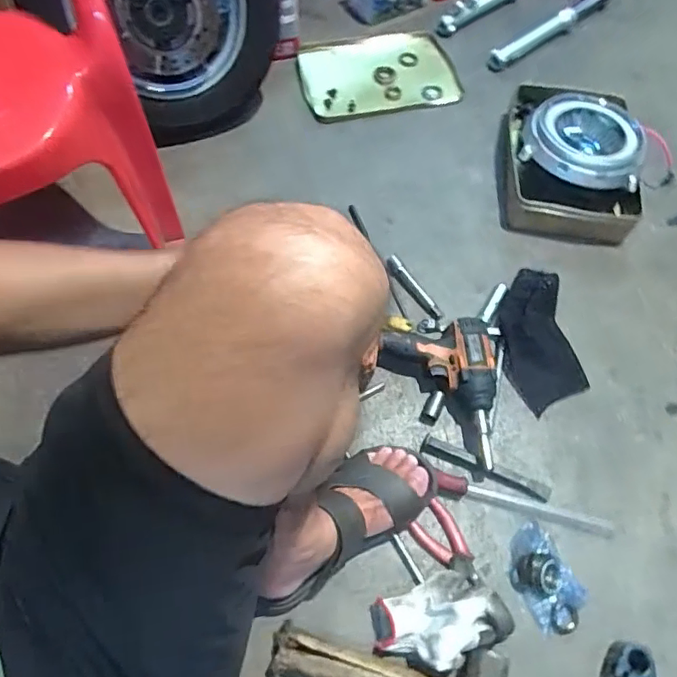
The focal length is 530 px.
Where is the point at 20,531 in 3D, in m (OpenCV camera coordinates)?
(-0.206, 0.125, 0.345)

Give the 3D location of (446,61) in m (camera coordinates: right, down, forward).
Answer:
(0.231, -0.590, 1.133)

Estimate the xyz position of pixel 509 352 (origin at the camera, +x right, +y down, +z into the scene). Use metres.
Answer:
(0.258, 0.021, 0.802)

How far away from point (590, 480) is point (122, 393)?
2.161ft

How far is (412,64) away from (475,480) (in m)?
0.877

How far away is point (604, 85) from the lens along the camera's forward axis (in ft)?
3.671

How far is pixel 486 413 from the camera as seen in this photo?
2.388 feet

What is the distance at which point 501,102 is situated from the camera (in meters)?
1.078

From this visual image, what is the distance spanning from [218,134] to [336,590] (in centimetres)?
82.2

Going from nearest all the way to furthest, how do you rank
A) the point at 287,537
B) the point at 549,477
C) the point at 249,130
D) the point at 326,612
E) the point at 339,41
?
the point at 287,537 → the point at 326,612 → the point at 549,477 → the point at 249,130 → the point at 339,41

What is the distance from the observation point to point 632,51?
1.194m

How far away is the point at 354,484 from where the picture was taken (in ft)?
2.162

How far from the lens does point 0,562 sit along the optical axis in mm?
340

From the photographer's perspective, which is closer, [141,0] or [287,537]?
[287,537]

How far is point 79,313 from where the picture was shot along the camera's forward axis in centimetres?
42.1

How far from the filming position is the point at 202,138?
1.016m

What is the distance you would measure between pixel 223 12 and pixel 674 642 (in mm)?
1143

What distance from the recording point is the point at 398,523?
0.684 m

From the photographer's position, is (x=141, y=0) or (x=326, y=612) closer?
(x=326, y=612)

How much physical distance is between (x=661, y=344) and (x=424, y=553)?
1.664 ft

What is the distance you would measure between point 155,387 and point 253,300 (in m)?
0.075

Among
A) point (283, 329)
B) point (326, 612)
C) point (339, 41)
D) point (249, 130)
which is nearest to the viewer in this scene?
point (283, 329)

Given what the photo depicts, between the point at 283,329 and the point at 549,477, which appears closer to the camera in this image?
the point at 283,329
